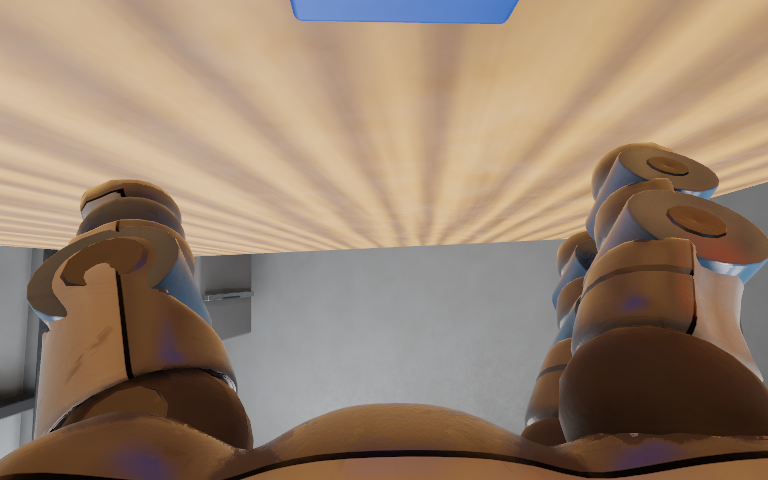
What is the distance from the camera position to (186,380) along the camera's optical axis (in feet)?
0.188

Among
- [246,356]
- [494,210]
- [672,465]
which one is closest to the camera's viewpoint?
[672,465]

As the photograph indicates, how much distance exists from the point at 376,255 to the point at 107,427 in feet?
10.368

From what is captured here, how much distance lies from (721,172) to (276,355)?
3.365 m

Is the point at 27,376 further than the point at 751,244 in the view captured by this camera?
Yes

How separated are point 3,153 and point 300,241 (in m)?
0.534

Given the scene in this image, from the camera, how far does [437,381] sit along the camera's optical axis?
3021 millimetres

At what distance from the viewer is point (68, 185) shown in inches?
11.12

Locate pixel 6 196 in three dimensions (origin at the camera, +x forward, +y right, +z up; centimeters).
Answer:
(30.9, -32.2, 3.7)

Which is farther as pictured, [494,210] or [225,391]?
[494,210]

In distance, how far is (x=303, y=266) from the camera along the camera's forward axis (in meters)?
3.284

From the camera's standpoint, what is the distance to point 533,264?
3005mm

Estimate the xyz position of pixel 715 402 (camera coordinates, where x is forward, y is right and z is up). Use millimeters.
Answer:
(41, 38, -19)

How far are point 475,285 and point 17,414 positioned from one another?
306.8 centimetres

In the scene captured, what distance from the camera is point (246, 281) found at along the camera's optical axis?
2.922 metres

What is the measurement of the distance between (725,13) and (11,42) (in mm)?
231

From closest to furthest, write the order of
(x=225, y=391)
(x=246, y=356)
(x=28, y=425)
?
(x=225, y=391) → (x=28, y=425) → (x=246, y=356)

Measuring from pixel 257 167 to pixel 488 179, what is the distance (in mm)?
186

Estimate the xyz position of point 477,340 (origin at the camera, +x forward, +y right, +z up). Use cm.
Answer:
(300.8, 77.7, -83.5)

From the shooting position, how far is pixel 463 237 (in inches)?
30.47

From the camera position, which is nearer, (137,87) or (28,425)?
(137,87)

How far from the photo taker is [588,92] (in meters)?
0.164

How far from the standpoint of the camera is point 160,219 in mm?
94
